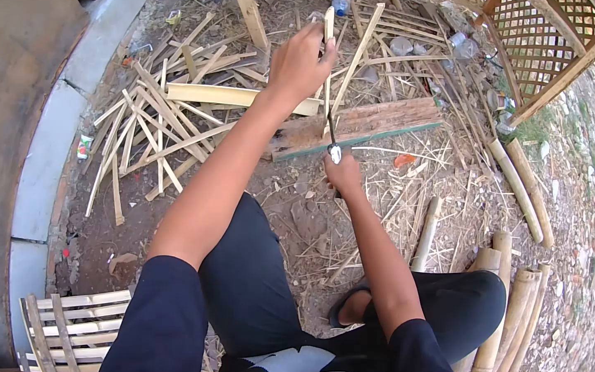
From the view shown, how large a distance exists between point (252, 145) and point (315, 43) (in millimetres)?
165

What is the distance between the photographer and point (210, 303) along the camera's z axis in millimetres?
355

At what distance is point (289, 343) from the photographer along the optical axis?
15.62 inches

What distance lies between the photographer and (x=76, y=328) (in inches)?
17.38

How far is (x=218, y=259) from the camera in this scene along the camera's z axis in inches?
12.82

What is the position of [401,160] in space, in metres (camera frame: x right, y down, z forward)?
(0.369, -0.093, 0.850)

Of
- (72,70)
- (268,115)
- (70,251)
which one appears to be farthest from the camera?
(70,251)

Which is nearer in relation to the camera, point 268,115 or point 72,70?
point 268,115

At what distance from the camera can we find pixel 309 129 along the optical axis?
798 mm

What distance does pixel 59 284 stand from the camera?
645mm

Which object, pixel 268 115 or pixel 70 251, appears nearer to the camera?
pixel 268 115

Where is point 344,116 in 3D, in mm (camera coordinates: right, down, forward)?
(158, -230, 816)

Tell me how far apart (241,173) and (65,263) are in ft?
3.181

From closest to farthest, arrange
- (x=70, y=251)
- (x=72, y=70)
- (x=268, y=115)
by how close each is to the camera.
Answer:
(x=268, y=115), (x=72, y=70), (x=70, y=251)

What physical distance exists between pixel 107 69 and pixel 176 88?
1.460 ft

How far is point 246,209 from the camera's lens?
34.3 cm

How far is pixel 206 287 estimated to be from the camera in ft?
1.128

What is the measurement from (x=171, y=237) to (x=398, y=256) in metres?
0.349

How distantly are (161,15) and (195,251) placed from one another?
1.278 metres

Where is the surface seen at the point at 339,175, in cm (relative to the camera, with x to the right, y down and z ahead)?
(8.8, -2.3, 52.7)

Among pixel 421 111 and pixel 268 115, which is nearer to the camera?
pixel 268 115

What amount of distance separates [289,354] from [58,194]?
3.281ft

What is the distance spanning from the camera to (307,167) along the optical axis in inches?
32.68
